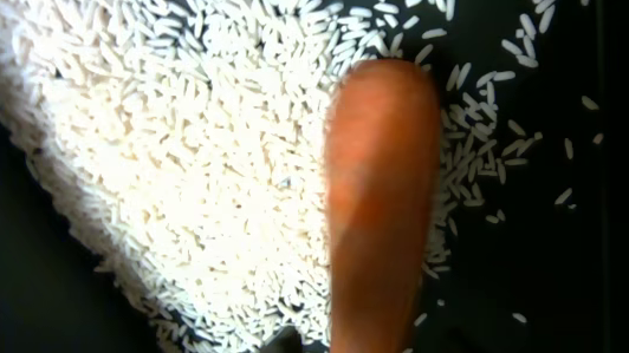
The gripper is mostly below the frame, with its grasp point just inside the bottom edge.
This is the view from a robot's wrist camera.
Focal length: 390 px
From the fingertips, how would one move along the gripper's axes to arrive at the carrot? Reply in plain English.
Looks like 0.5 centimeters to the right, 4.7 centimeters up and 2.2 centimeters forward.
